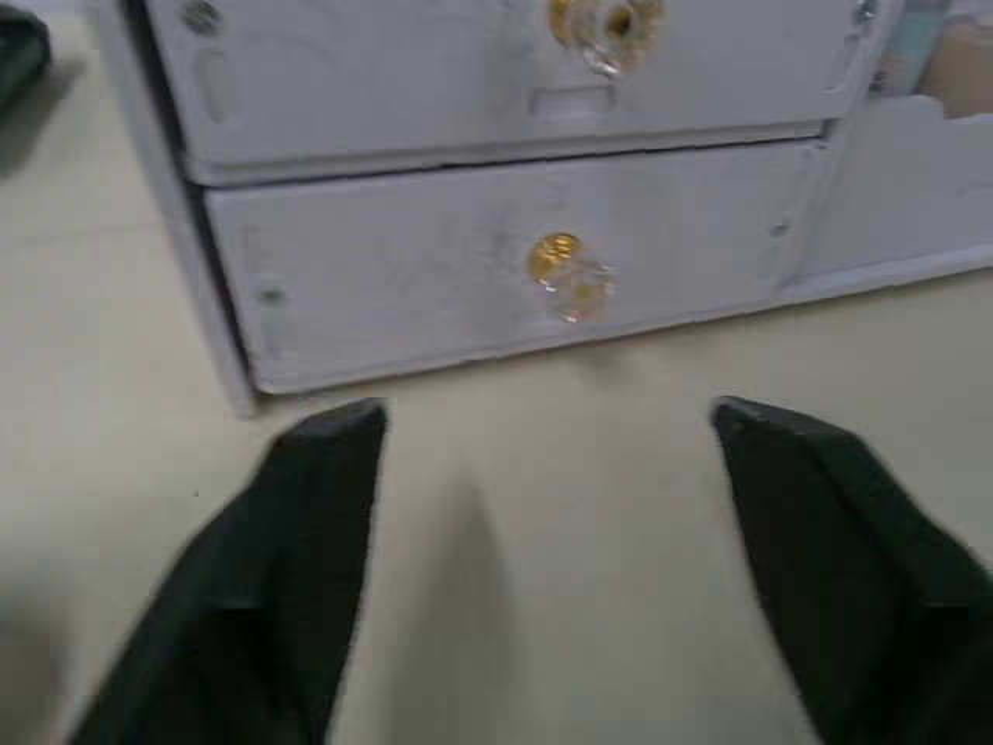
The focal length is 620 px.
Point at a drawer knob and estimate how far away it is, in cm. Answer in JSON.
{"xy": [577, 283], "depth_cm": 15.4}
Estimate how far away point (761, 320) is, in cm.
18.9
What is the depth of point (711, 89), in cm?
13.2
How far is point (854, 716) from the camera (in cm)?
6.2
